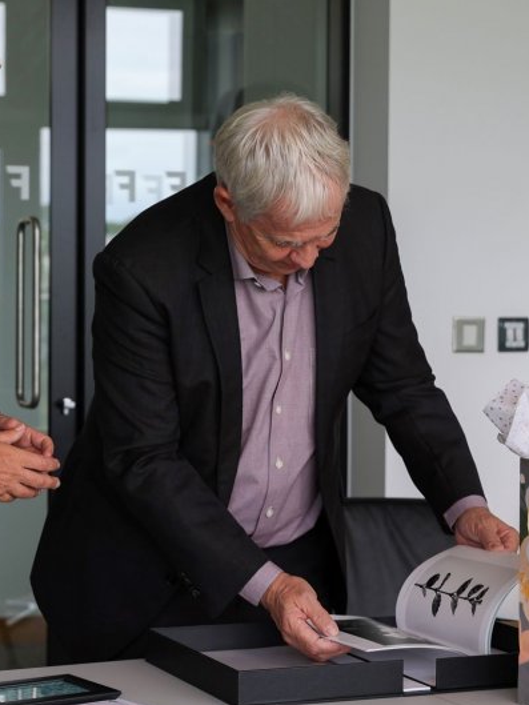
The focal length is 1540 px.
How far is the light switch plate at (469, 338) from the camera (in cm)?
424.2
